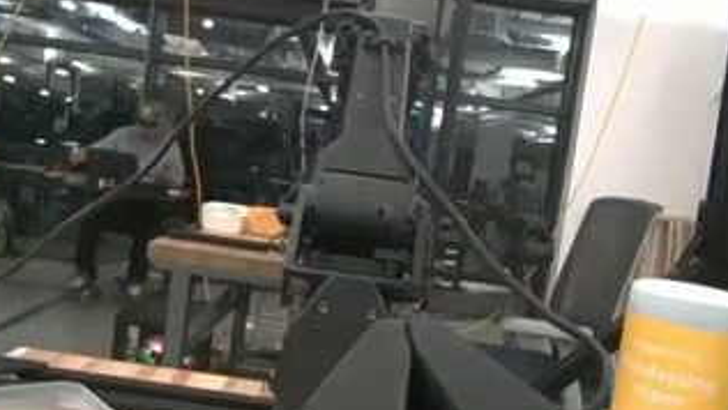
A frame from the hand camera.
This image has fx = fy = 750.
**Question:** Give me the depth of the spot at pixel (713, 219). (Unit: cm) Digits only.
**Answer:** 79.0

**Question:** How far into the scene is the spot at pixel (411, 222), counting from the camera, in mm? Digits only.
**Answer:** 414

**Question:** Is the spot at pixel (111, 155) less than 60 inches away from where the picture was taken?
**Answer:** no

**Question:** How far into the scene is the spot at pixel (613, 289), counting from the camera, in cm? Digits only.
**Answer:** 222.8

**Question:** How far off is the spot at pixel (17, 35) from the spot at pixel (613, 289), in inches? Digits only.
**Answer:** 137.2

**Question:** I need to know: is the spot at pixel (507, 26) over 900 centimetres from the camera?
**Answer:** no

